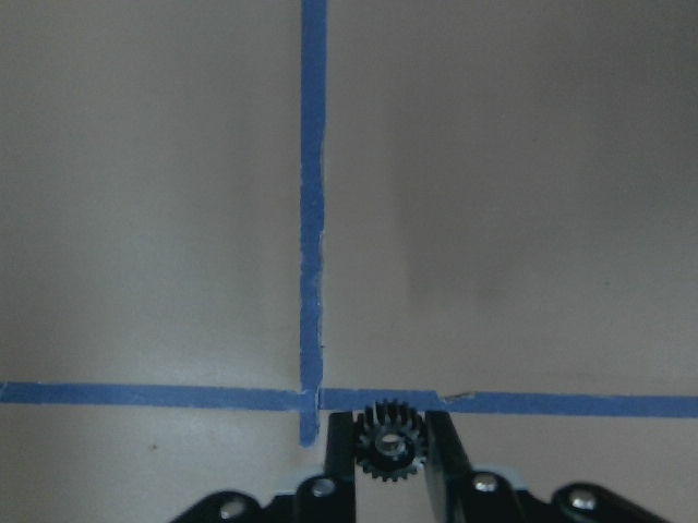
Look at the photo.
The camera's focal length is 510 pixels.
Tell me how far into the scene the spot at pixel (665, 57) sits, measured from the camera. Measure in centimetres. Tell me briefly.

Roughly 19.5 centimetres.

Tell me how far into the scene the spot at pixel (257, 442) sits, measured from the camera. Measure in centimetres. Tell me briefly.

Roughly 22.4 centimetres.

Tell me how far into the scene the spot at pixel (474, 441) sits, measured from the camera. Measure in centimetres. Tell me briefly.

Roughly 22.2 centimetres.

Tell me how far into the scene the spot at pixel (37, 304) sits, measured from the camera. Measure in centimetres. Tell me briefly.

Roughly 21.6 centimetres.

